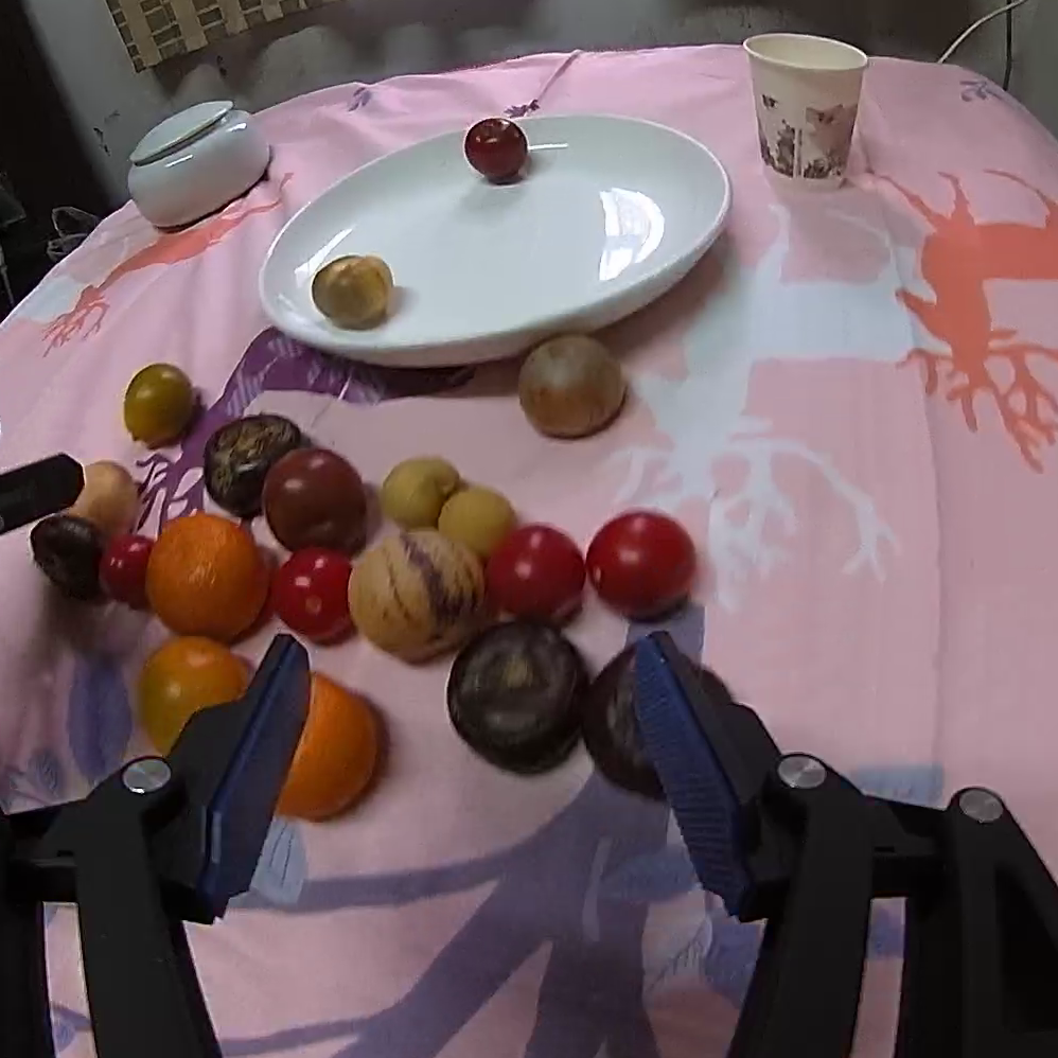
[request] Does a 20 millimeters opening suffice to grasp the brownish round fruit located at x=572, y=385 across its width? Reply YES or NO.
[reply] NO
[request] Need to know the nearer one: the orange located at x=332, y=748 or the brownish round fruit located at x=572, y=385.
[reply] The orange
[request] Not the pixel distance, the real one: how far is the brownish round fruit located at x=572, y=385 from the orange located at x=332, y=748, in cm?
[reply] 14.8 centimeters
